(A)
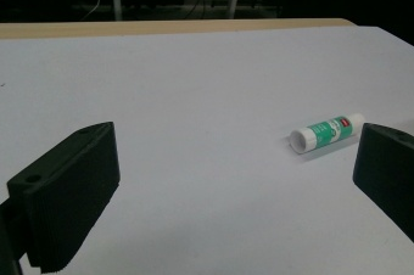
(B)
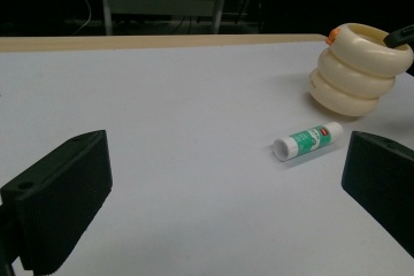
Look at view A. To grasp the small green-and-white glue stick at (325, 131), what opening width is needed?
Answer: 1.0 inches
